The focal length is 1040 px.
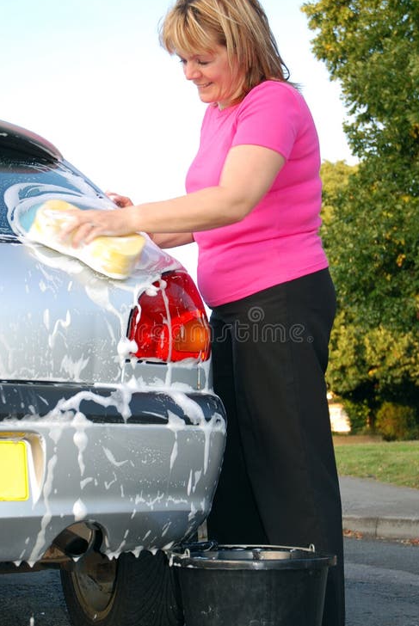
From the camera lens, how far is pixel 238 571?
271 centimetres

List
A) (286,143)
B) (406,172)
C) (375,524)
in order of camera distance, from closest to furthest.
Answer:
(286,143) → (375,524) → (406,172)

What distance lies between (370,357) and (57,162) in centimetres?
3162

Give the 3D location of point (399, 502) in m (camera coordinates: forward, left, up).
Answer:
(8.87, -1.62, -1.62)

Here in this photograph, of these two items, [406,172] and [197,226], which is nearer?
[197,226]

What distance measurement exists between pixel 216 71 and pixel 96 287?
86cm

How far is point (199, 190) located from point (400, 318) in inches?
571

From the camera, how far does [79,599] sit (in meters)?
3.49

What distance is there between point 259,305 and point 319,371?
0.28m

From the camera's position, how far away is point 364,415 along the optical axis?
37.1 meters

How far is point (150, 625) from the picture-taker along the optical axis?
332 centimetres

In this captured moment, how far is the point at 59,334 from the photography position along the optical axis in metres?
2.73

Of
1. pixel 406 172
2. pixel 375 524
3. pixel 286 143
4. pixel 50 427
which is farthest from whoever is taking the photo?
pixel 406 172

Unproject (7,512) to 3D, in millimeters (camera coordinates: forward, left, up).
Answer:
(2539, 494, -488)

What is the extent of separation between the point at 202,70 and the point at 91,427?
4.06 ft

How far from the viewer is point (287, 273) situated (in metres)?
3.22

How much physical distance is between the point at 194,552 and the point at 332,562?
0.41 m

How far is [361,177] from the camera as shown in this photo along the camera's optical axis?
1822cm

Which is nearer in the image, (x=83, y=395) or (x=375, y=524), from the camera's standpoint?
(x=83, y=395)

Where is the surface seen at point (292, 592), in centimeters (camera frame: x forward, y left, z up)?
(273, -22, -74)

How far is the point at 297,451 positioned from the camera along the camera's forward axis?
3158 mm

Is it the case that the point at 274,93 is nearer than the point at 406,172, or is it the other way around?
the point at 274,93

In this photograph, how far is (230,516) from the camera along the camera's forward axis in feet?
11.4
